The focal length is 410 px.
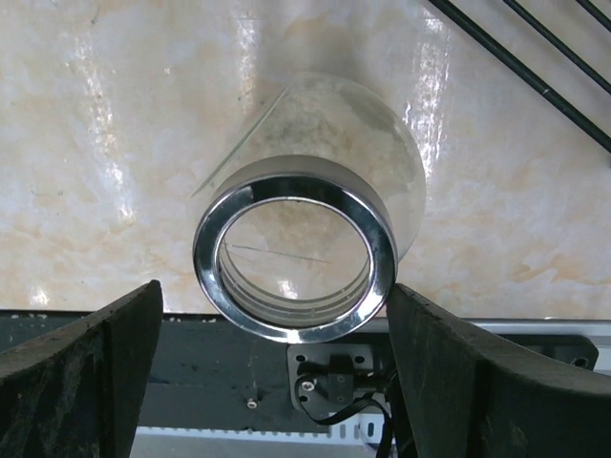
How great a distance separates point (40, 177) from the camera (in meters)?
0.242

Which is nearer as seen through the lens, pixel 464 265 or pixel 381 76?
pixel 381 76

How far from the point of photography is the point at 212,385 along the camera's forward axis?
0.311 metres

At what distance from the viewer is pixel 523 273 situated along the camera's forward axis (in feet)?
0.839

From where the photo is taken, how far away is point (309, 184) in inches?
4.83

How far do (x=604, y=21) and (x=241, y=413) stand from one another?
0.325 meters

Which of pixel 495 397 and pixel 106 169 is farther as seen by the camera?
pixel 106 169

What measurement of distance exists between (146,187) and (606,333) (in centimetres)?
30.5

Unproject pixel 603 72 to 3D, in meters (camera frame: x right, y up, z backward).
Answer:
(0.140, 0.074, -0.200)

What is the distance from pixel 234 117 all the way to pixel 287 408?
22.2 centimetres

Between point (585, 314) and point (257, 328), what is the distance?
22.8cm

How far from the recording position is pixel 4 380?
0.062 meters

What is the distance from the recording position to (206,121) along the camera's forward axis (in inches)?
8.71

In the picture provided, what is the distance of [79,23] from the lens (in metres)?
0.200

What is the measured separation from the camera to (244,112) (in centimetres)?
21.8

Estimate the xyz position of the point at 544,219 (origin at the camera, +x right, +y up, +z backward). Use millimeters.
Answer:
(135, 5, -238)

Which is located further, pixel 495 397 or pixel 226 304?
pixel 226 304
